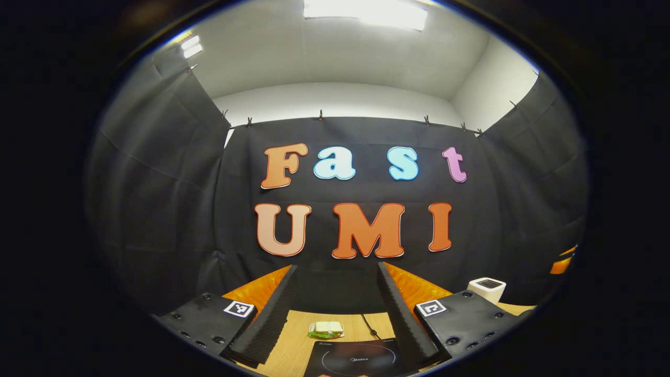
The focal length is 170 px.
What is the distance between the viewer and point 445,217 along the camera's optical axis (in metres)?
0.715

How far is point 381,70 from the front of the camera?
172.0 cm

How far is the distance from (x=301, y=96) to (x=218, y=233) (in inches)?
81.14

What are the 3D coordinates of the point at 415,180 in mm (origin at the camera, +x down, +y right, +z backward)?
(-54, 429, -805)

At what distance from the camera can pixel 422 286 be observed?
78 mm

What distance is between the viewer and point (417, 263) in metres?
0.653

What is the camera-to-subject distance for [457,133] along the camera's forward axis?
94.0 cm

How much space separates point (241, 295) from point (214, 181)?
99.6cm

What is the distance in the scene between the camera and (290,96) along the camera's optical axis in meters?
1.901

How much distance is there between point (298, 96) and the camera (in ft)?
6.227

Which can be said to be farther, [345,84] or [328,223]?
[345,84]

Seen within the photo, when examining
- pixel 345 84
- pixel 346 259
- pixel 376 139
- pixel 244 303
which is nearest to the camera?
pixel 244 303

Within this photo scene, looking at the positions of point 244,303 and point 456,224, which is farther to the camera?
point 456,224

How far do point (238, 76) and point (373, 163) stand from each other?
2.553 meters

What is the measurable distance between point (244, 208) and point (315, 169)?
46.8 cm

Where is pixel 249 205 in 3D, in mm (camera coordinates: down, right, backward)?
(100, -459, -835)

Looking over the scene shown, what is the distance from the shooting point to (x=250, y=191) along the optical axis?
0.862 metres

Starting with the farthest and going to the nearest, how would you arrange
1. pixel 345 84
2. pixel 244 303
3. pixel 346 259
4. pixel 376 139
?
pixel 345 84 > pixel 376 139 > pixel 346 259 > pixel 244 303

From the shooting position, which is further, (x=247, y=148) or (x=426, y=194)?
(x=247, y=148)

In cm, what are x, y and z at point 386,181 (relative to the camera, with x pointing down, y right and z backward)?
(-4.6, 26.7, -81.4)

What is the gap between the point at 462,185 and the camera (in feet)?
2.540

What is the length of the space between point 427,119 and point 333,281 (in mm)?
1358

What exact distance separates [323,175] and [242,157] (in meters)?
0.555
